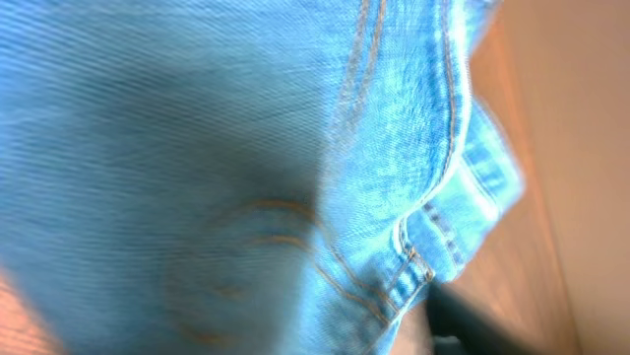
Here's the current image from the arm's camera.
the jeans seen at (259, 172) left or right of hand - left
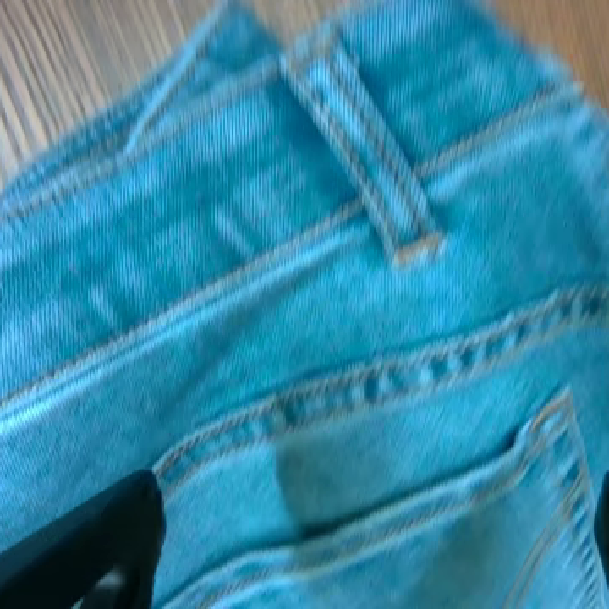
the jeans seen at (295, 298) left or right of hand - left
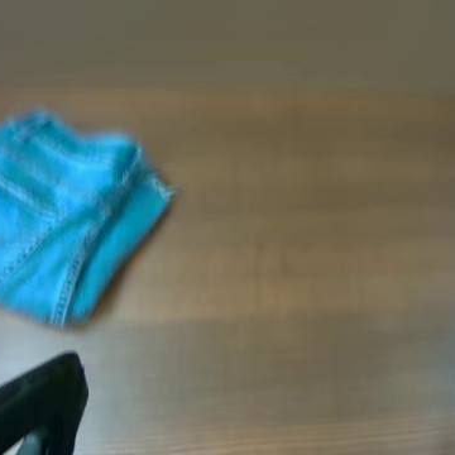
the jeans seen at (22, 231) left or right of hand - left
